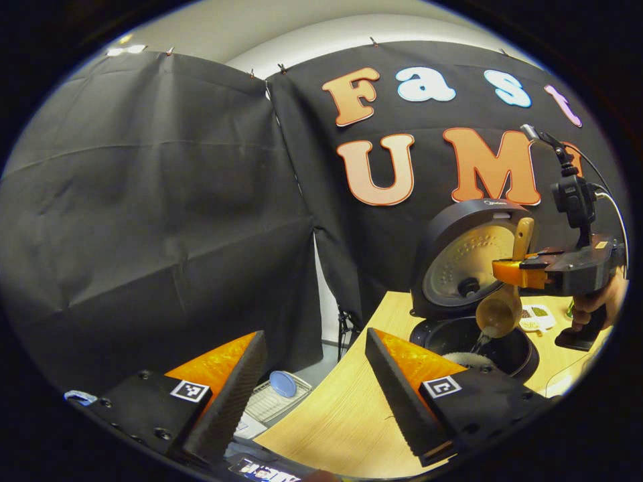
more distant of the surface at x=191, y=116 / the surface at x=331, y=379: surface at x=191, y=116
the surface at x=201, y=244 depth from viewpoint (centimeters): 55
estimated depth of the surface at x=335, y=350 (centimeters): 136
